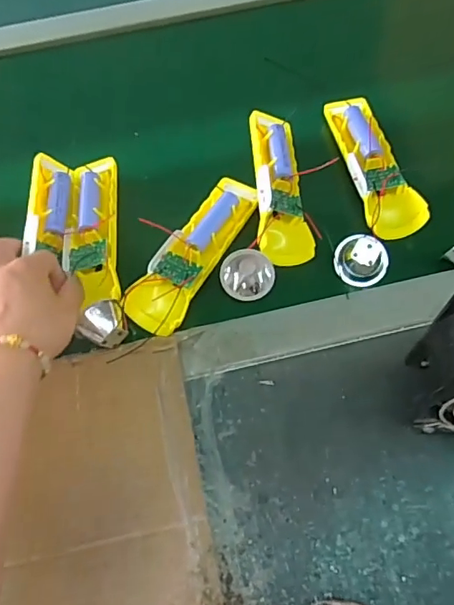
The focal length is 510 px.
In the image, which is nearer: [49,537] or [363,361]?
[49,537]

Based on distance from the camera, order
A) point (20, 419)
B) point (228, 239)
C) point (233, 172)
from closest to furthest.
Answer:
point (20, 419) → point (228, 239) → point (233, 172)

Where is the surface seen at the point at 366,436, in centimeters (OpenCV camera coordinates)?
(10.2, 9.8, 37.4)

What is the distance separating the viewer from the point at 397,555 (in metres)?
0.341

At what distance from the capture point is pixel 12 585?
1.096ft

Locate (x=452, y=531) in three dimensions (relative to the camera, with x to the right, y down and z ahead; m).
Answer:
(0.152, 0.155, 0.346)

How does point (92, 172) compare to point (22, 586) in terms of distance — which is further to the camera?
point (92, 172)

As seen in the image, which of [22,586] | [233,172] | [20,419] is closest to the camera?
[20,419]

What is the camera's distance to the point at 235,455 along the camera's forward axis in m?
0.372

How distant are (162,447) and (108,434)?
1.68 inches

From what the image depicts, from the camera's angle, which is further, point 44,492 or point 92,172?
point 92,172

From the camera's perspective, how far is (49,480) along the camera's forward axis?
1.193 ft

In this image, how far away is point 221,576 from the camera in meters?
0.334

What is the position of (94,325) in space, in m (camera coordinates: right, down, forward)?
(-0.101, 0.017, 0.391)

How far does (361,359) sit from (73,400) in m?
0.221

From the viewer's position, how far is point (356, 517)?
35.2 cm

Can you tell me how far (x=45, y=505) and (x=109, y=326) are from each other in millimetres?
134

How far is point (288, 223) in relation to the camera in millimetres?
444

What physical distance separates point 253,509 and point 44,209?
0.975 feet

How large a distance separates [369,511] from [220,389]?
13.5 cm

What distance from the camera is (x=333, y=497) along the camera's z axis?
358 millimetres

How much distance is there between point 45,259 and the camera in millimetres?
387

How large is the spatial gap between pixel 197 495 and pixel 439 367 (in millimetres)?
183
